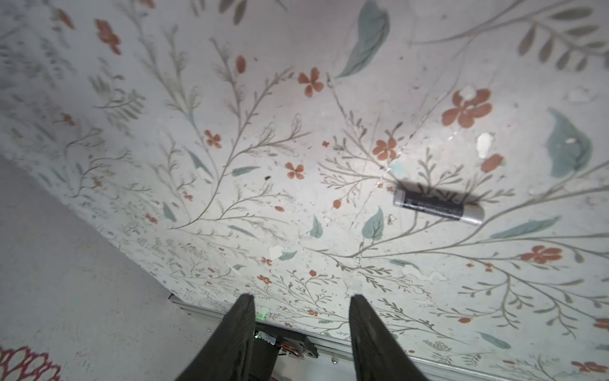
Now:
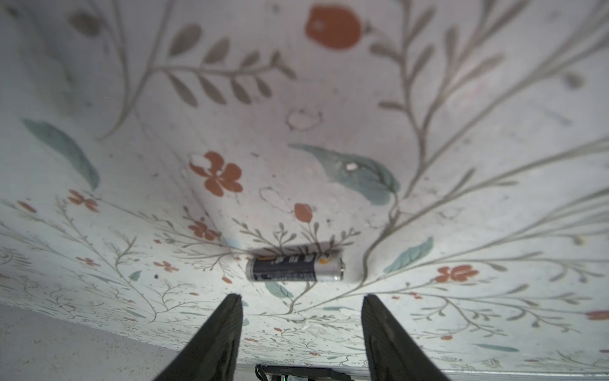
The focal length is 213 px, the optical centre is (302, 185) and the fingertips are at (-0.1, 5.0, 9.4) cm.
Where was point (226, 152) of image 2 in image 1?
[496, 94]
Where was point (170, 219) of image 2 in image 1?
[370, 128]
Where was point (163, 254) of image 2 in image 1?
[311, 158]
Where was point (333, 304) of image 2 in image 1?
[406, 257]
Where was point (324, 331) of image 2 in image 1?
[357, 287]
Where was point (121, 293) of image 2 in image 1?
[192, 184]
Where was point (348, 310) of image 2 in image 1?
[412, 267]
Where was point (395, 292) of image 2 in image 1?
[475, 260]
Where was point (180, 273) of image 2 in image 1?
[298, 183]
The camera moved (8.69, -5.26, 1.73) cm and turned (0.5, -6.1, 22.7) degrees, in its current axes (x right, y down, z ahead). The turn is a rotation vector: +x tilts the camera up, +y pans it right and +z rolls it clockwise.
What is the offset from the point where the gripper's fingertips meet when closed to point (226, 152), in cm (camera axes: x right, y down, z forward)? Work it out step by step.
In image 1: (496, 94)
Lens distortion: small
Corrected for the turn = (496, 94) rotated by (-0.5, 6.1, -22.7) degrees = (483, 8)
Shift in x = 483 - 226 = 257 px
Pixels from centre = 483 - 302 = 181 px
Depth = (focal length * move right - pixels from centre * move ahead) / shift = (213 * 8.69 - 181 * 1.73) / 257 = (1850.97 - 313.13) / 257 = 1537.84 / 257 = 6.0 cm
Right of the camera = (x - centre x) * depth / focal length = (226 - 302) * 6.0 / 213 = -2.1 cm
Down from the camera = (y - centre y) * depth / focal length = (152 - 185) * 6.0 / 213 = -0.9 cm
Offset = (right, down, depth) - fingertips = (-2.1, -0.9, 6.0) - (-0.1, 5.0, 9.4) = (-2.0, -5.9, -3.4) cm
Between the fingers? no
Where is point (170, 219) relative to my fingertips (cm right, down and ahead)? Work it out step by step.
In image 1: (370, 128)
Lens distortion: small
Corrected for the turn = (370, 128) rotated by (-0.5, 6.1, -22.7) degrees = (367, 101)
Shift in x = 367 - 170 = 197 px
Pixels from centre = 367 - 302 = 65 px
Depth = (focal length * move right - pixels from centre * move ahead) / shift = (213 * 8.69 - 65 * 1.73) / 197 = (1850.97 - 112.45) / 197 = 1738.52 / 197 = 8.8 cm
Right of the camera = (x - centre x) * depth / focal length = (170 - 302) * 8.8 / 213 = -5.5 cm
Down from the camera = (y - centre y) * depth / focal length = (219 - 185) * 8.8 / 213 = 1.4 cm
Offset = (right, down, depth) - fingertips = (-5.5, 1.4, 8.8) - (-0.1, 5.0, 9.4) = (-5.4, -3.6, -0.6) cm
Between the fingers? no
